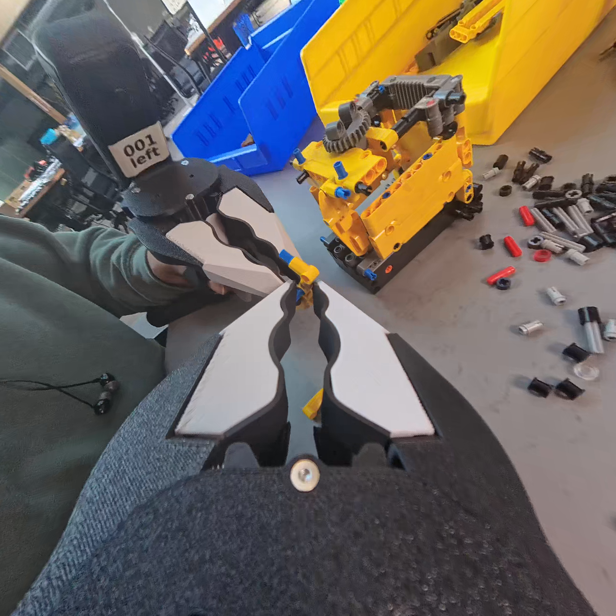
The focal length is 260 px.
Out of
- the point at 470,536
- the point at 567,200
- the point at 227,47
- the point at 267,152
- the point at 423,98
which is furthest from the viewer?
the point at 227,47

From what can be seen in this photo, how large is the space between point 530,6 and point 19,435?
1.442 feet

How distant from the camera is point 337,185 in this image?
5.57 inches

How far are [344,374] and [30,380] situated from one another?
27.5 centimetres

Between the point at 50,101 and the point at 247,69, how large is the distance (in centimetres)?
684.0

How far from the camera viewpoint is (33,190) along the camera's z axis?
251.6cm

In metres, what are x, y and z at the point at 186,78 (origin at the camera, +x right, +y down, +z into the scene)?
(-1.617, -3.044, 3.432)

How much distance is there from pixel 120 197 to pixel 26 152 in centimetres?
363.2

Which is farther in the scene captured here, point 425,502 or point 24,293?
point 24,293

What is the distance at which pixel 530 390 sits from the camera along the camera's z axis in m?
0.135

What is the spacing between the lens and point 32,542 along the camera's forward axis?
6.47 inches

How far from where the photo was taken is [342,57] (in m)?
0.299

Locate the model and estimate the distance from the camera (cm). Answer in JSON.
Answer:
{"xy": [400, 200], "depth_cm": 15.5}

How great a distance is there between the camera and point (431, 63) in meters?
0.309

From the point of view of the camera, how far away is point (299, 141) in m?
0.413

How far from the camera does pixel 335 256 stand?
8.93 inches

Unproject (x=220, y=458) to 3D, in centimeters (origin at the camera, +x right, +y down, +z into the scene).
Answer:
(-2.0, 3.5, 6.1)

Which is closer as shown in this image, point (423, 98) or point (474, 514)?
point (474, 514)
